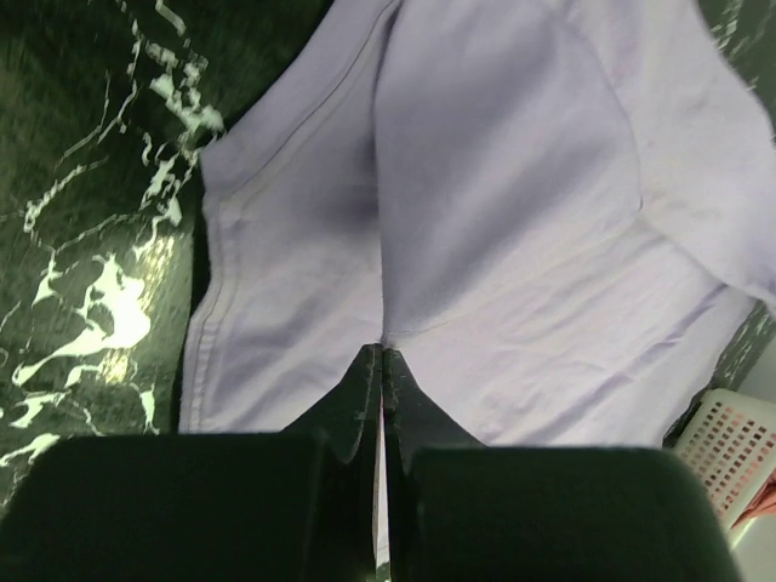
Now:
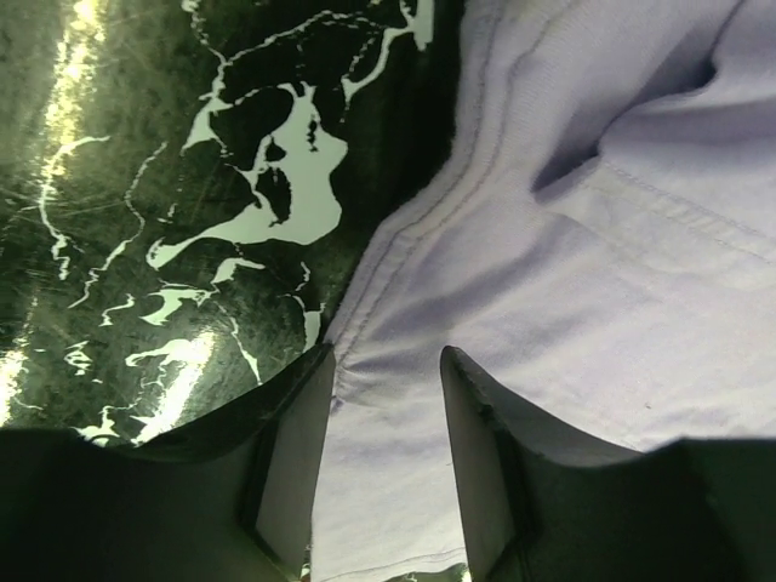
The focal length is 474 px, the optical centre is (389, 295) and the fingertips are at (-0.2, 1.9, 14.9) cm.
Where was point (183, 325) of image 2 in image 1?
[45, 422]
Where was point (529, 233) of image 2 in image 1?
[292, 307]
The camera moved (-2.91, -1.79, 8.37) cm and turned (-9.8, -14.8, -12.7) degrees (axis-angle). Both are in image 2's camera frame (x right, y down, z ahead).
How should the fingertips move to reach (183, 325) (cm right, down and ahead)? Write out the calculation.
Same point in image 1: (45, 422)
Lens distortion: small
Corrected for the turn = (45, 422) rotated by (9.8, 14.8, 12.7) degrees = (201, 273)
Parallax in y = 273 - 325 = -52 px
Pixels from centre = 273 - 295 = -22 px
Depth = (focal length * move down - pixels from centre * move ahead) / parallax = (474 * (-1.79) - (-22) * 8.37) / (-52) = (-848.46 - (-184.14)) / (-52) = -664.32 / (-52) = 12.8 cm
Right of the camera = (x - centre x) * depth / focal length = (183 - 389) * 12.8 / 474 = -5.6 cm
Down from the camera = (y - centre y) * depth / focal length = (325 - 295) * 12.8 / 474 = 0.8 cm
Offset = (right, down, depth) - fingertips = (-5.6, 0.8, 12.8) - (-0.2, 1.9, 14.9) = (-5.4, -1.1, -2.1) cm
Between the fingers? no
